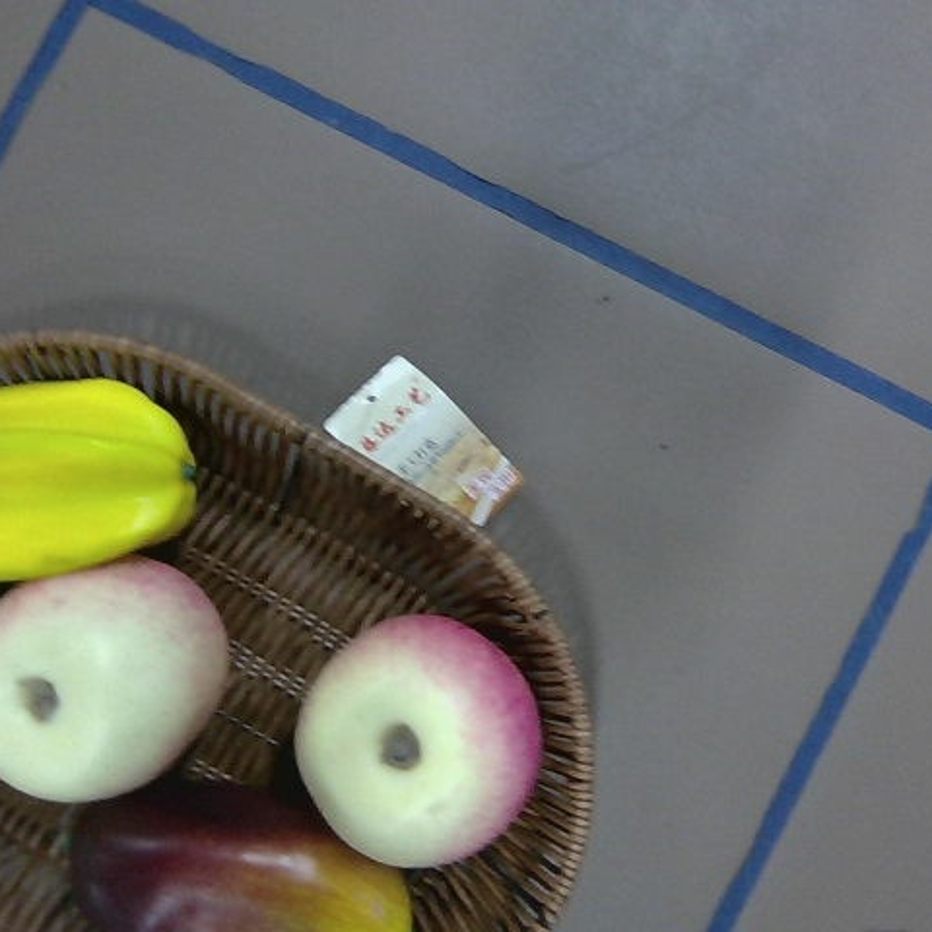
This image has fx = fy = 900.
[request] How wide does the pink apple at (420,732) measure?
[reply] 7.6 cm
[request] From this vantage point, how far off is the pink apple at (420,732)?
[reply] 27.2 cm
